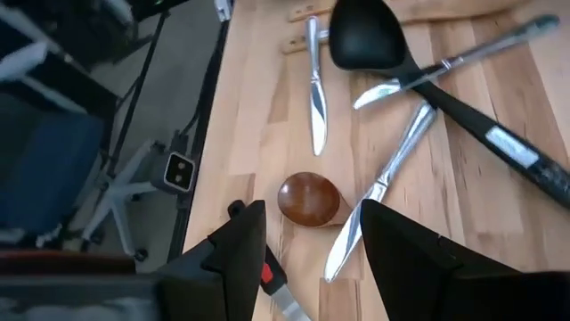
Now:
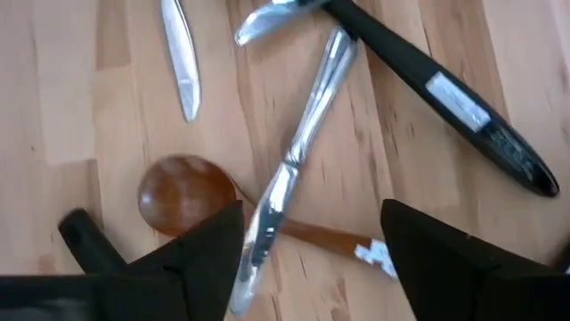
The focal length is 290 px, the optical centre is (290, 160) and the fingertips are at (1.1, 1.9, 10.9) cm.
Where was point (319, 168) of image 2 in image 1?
[401, 191]
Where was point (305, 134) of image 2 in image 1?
[393, 166]
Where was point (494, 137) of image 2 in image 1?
[544, 173]
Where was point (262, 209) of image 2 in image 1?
[354, 214]
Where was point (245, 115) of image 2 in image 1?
[353, 153]
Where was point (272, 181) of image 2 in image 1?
[366, 195]
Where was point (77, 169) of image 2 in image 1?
[243, 178]
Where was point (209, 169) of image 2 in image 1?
[325, 182]
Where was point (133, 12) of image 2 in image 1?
[293, 92]
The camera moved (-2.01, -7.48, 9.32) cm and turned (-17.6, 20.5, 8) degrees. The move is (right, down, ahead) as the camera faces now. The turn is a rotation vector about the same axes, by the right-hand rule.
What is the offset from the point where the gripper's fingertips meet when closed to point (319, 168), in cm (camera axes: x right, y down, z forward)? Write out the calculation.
Match in image 1: (401, 191)
Lens distortion: small
Without the rotation = (401, 191) rotated by (17.6, -20.5, -8) degrees = (290, 93)
Parallax in y = 93 - 168 = -75 px
Pixels from centre = 93 - 160 = -67 px
Depth = (focal length × move down - pixels from centre × move ahead) / parallax = (290 × (-7.48) - (-67) × 9.32) / (-75) = (-2169.2 - (-624.44)) / (-75) = -1544.76 / (-75) = 20.6 cm
Right of the camera = (x - centre x) × depth / focal length = (319 - 290) × 20.6 / 290 = 2.1 cm
Down from the camera = (y - centre y) × depth / focal length = (168 - 160) × 20.6 / 290 = 0.6 cm
From the fingertips = (right, down, depth) - fingertips = (2.1, 0.6, 20.6) - (1.1, 1.9, 10.9) = (1.0, -1.3, 9.7) cm
Between the fingers? no
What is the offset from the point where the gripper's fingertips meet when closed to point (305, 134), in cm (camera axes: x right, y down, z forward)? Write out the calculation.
Match in image 1: (393, 166)
Lens distortion: small
Without the rotation = (393, 166) rotated by (17.6, -20.5, -8) degrees = (280, 69)
Parallax in y = 69 - 134 = -65 px
Pixels from centre = 69 - 160 = -91 px
Depth = (focal length × move down - pixels from centre × move ahead) / parallax = (290 × (-7.48) - (-91) × 9.32) / (-65) = (-2169.2 - (-848.12)) / (-65) = -1321.08 / (-65) = 20.3 cm
Right of the camera = (x - centre x) × depth / focal length = (305 - 290) × 20.3 / 290 = 1.1 cm
Down from the camera = (y - centre y) × depth / focal length = (134 - 160) × 20.3 / 290 = -1.8 cm
From the fingertips = (right, down, depth) - fingertips = (1.1, -1.8, 20.3) - (1.1, 1.9, 10.9) = (0.0, -3.7, 9.4) cm
Between the fingers? no
